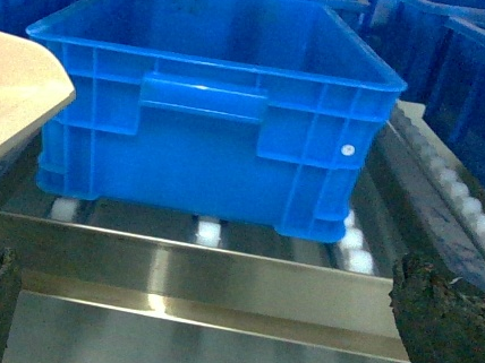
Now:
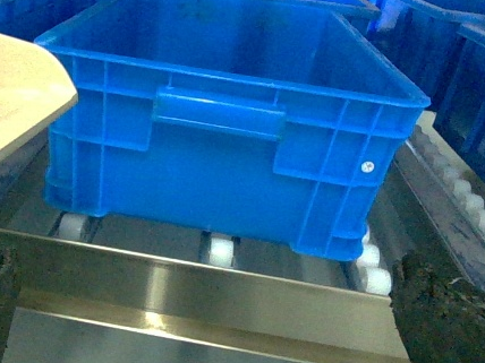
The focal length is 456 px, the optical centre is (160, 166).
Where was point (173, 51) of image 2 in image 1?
[167, 44]
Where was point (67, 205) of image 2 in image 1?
[60, 189]
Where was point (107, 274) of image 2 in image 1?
[96, 253]
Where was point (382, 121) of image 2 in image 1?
[360, 105]
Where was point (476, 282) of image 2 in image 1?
[454, 262]
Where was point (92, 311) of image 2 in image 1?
[83, 291]
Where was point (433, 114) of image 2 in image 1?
[423, 106]
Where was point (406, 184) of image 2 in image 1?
[391, 172]
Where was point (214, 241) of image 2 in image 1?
[202, 224]
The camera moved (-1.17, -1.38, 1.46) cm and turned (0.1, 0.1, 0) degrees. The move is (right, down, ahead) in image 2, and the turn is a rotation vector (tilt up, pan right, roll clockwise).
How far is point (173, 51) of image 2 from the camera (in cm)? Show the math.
Same point in image 1: (167, 44)
Lens distortion: small
Corrected for the turn = (167, 44) rotated by (-0.1, -0.1, 0) degrees = (166, 45)
Parallax in x = 166 - 173 = -7 px, too small to triangulate
Depth: about 76.7 cm
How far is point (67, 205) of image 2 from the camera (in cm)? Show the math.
Same point in image 1: (60, 189)
Lens distortion: small
Corrected for the turn = (60, 189) rotated by (-0.1, -0.1, 0) degrees = (59, 190)
Parallax in y = 190 - 205 = -15 px
Pixels from centre = 190 - 166 = 24 px
Depth = (focal length * move down - pixels from centre * move ahead) / parallax = (456 * (-1.38) - 24 * 1.46) / (-15) = (-629.28 - 35.04) / (-15) = -664.32 / (-15) = 44.3 cm
